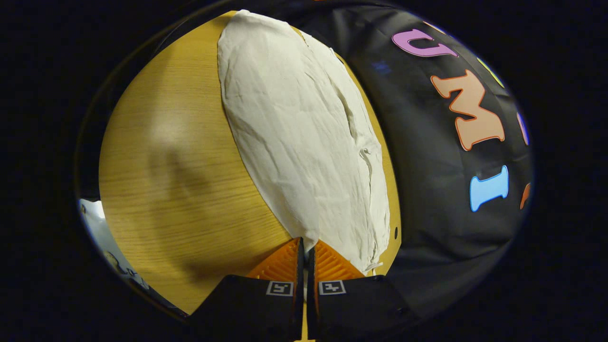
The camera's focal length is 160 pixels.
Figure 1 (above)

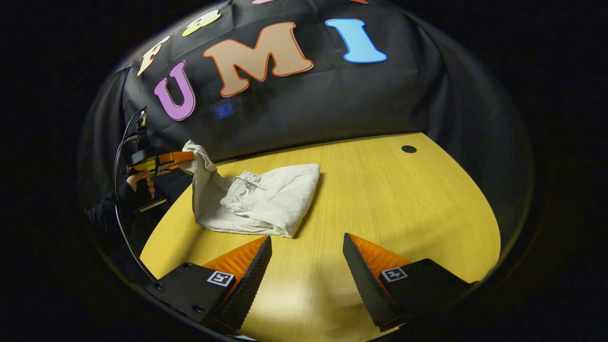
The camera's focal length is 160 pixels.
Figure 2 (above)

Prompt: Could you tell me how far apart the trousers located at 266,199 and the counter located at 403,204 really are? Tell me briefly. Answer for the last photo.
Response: Around 32.9 cm.

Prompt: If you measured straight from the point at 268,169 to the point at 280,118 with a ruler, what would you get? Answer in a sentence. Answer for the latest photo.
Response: That's roughly 23.6 cm.

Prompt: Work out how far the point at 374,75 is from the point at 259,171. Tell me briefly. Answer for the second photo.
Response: 60.9 cm

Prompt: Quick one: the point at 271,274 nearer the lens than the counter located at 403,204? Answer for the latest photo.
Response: Yes.

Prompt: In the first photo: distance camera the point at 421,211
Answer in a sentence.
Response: I'd estimate 51.5 cm.

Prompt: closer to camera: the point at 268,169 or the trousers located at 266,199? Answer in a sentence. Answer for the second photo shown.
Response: The trousers located at 266,199 are nearer.

